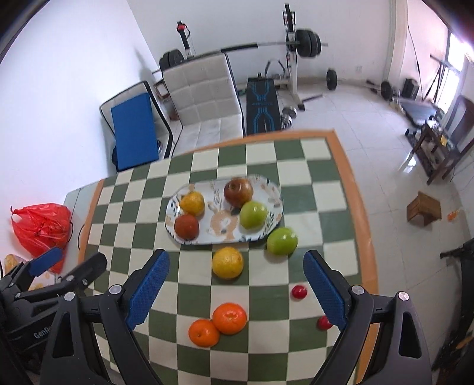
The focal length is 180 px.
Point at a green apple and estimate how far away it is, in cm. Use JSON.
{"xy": [282, 240], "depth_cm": 32.3}
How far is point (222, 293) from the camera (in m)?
0.341
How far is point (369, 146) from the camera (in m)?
1.247
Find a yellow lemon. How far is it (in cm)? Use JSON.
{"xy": [227, 262], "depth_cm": 32.0}
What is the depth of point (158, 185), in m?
0.510
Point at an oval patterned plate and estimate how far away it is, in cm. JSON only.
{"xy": [217, 227], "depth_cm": 40.5}
